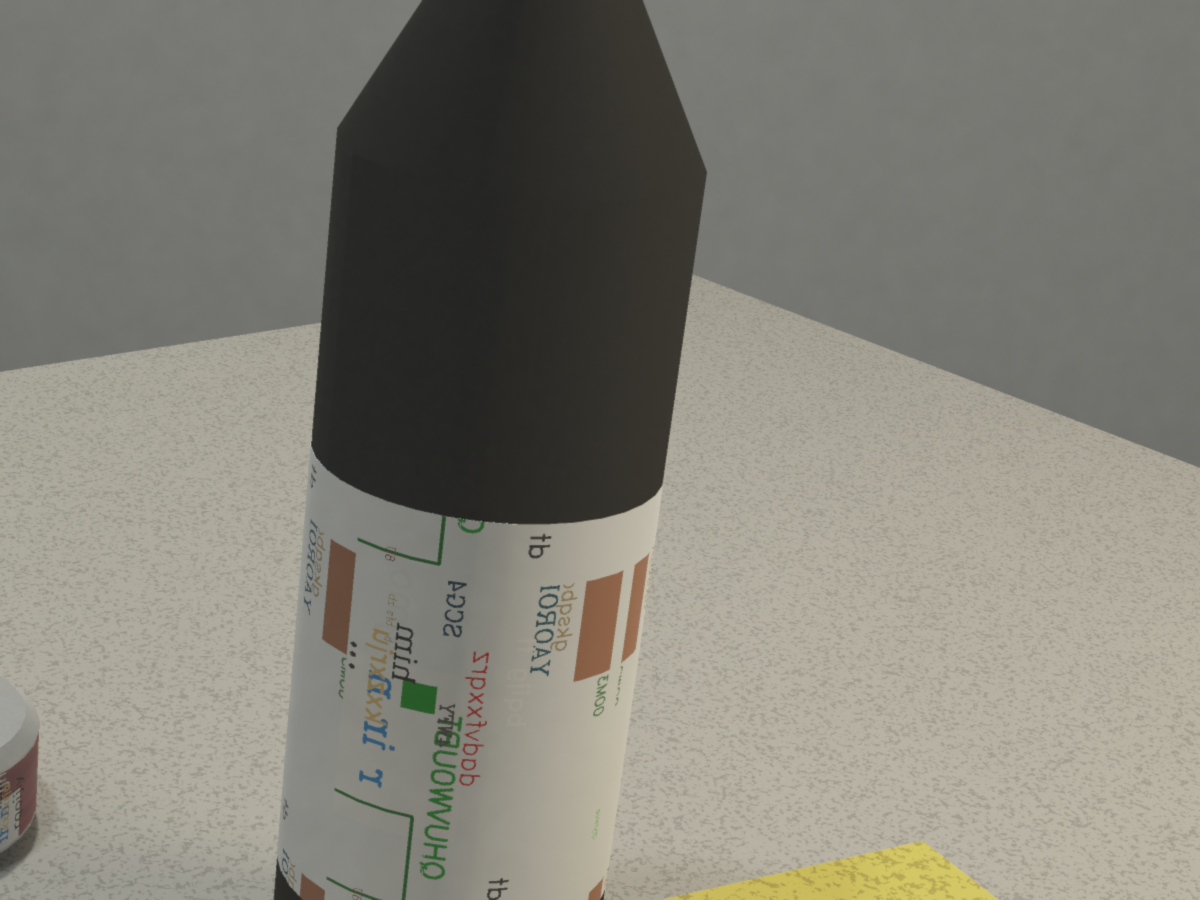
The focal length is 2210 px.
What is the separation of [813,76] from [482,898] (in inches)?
101.37

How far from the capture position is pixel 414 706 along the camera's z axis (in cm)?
52.5

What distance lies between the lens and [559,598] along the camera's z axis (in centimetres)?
52.0

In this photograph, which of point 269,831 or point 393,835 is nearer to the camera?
point 393,835

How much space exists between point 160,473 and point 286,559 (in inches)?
3.80

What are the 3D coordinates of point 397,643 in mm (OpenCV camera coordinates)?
(-48, 46, 521)

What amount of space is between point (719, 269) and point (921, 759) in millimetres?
2378

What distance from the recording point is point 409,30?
504mm

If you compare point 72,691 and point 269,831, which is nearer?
point 269,831

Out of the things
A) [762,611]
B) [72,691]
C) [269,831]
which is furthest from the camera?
[762,611]

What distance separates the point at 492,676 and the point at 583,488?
0.166ft

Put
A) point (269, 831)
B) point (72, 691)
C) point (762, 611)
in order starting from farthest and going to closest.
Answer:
1. point (762, 611)
2. point (72, 691)
3. point (269, 831)

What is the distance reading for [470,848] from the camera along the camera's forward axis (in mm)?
537

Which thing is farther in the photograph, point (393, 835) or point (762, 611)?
point (762, 611)

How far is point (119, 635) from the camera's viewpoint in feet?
2.547

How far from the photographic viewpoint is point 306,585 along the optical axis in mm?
543

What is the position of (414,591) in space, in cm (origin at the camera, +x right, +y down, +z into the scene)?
(-4.3, 3.3, 51.6)

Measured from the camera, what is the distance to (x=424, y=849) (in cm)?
53.7

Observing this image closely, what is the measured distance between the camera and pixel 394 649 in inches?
20.56

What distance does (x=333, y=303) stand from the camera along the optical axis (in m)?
0.516

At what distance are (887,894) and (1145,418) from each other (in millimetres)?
2703

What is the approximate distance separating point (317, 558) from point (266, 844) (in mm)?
158

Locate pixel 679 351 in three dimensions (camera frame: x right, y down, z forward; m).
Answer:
(0.019, -0.024, 0.529)
